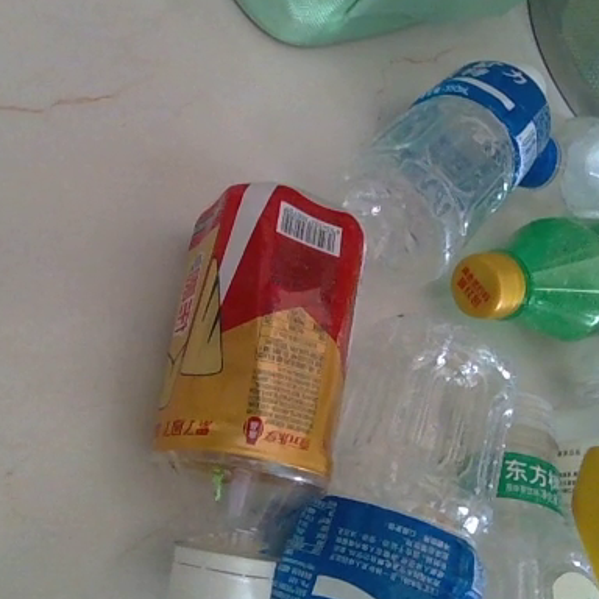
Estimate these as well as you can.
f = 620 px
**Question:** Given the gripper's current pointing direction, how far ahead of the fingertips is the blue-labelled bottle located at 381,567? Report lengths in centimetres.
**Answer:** Approximately 5.2 centimetres.

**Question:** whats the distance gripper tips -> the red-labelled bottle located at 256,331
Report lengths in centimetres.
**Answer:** The gap is 9.2 centimetres.

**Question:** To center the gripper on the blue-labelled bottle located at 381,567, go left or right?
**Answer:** Right, no doubt.

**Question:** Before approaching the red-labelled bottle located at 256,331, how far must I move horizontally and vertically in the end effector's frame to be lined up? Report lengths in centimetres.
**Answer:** You'd move 0.2 centimetres left and 2.9 centimetres down.

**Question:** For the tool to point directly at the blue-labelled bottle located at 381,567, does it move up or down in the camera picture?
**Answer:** Move the hand down.

